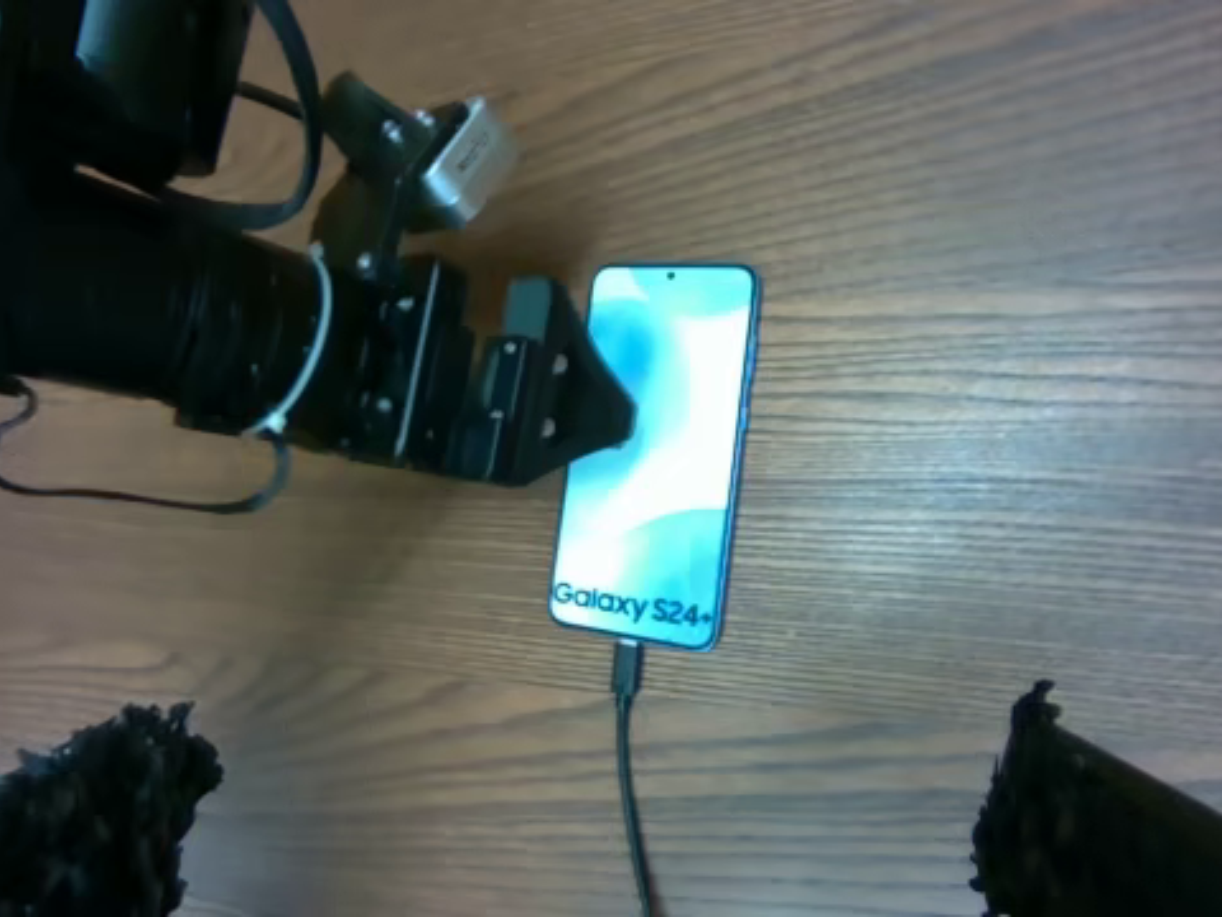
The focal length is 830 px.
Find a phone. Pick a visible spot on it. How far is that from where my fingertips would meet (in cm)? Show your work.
Where the fingertips would meet: pixel (598, 758), depth ≈ 9.5 cm
Phone: pixel (673, 314), depth ≈ 35.0 cm
Forward = object depth - fingertip depth = 35.0 - 9.5 = 25.5 cm
Right of the fingertips ≈ 3.1 cm
Down from the fingertips ≈ -9.4 cm
Distance = sqrt(forward^2 + right^2 + down^2) = sqrt(25.5^2 + 3.1^2 + (-9.4)^2) = 27.4 cm
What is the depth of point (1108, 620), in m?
0.28
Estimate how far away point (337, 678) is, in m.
0.40
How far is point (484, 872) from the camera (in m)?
0.36
